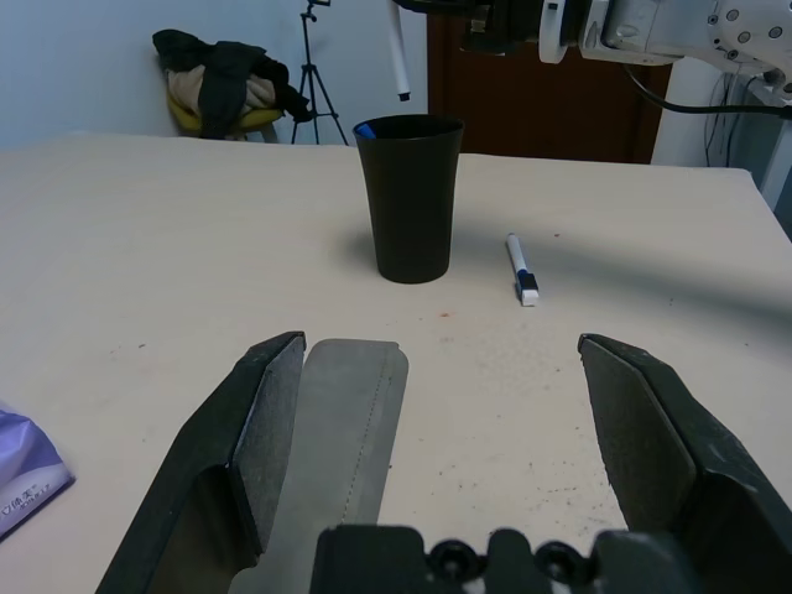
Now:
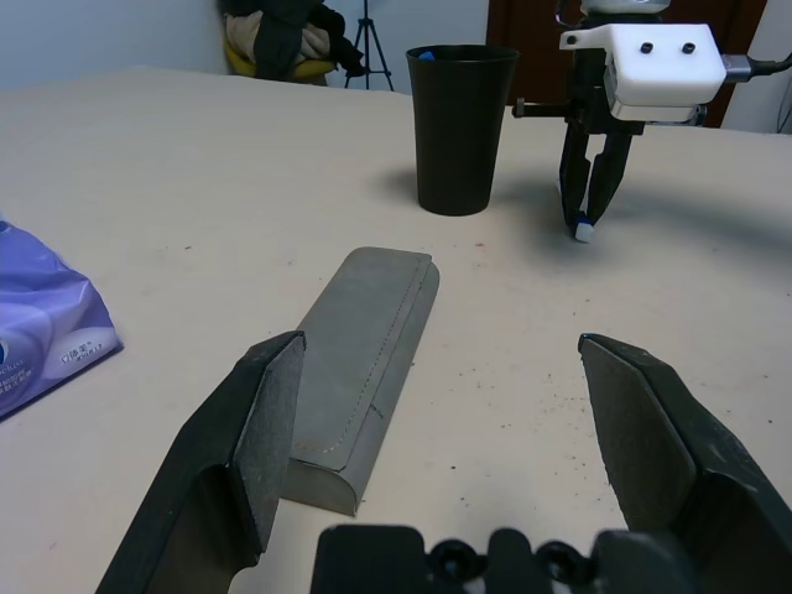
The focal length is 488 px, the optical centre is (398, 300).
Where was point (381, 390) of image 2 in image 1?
[360, 516]
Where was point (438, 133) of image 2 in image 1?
[392, 207]
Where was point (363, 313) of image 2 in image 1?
[333, 422]
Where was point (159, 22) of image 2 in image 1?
[98, 83]
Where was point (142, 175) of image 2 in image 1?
[88, 261]
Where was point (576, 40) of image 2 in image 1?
moved
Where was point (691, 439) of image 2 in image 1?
on the gripper
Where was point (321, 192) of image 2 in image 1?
[278, 267]
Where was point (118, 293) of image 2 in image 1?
[66, 411]
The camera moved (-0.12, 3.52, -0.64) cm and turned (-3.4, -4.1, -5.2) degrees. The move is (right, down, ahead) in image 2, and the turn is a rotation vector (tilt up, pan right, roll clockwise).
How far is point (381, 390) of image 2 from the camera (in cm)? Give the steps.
In image 1: (360, 516)
Lens distortion: small
Corrected for the turn = (360, 516) rotated by (3.4, 4.1, 5.2) degrees = (378, 479)
Disparity in y = 479 - 390 = 89 px
Pixels from centre = 479 - 300 = 179 px
Depth = (focal length * move down - pixels from centre * move ahead) / disparity = (488 * 3.52 - 179 * (-0.64)) / 89 = (1717.76 - (-114.56)) / 89 = 1832.32 / 89 = 20.6 cm
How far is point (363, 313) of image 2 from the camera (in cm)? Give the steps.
In image 1: (333, 422)
Lens distortion: small
Corrected for the turn = (333, 422) rotated by (3.4, 4.1, 5.2) degrees = (360, 386)
Disparity in y = 386 - 313 = 73 px
Pixels from centre = 386 - 300 = 86 px
Depth = (focal length * move down - pixels from centre * move ahead) / disparity = (488 * 3.52 - 86 * (-0.64)) / 73 = (1717.76 - (-55.04)) / 73 = 1772.8 / 73 = 24.3 cm
